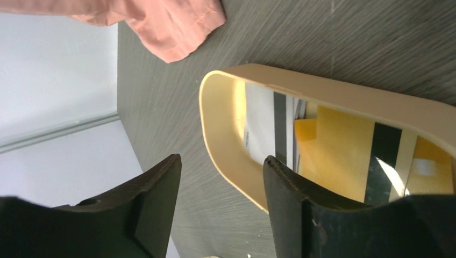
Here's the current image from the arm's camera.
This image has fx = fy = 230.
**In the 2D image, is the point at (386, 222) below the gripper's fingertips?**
Yes.

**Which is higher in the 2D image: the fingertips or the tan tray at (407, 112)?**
The tan tray at (407, 112).

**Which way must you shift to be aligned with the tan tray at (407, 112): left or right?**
Right.

